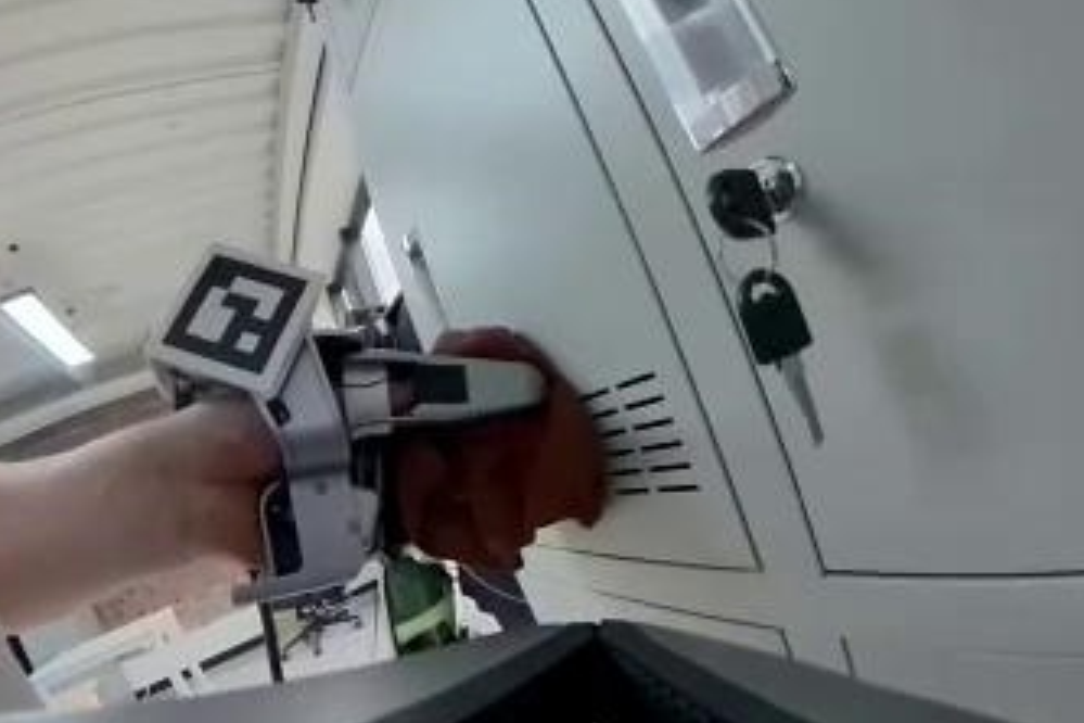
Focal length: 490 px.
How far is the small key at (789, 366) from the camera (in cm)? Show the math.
Physical size ≈ 5.3 cm
Edge pixels: (754, 271), (819, 445)
Size in the image = √((819 − 754)² + (445 − 271)²) = 186 px
Depth = focal length × physical size ÷ size in the image = 490 × 5.3 ÷ 186 = 14.0 cm
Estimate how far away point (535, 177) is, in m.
0.234
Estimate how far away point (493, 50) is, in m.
0.226
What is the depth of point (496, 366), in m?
0.253
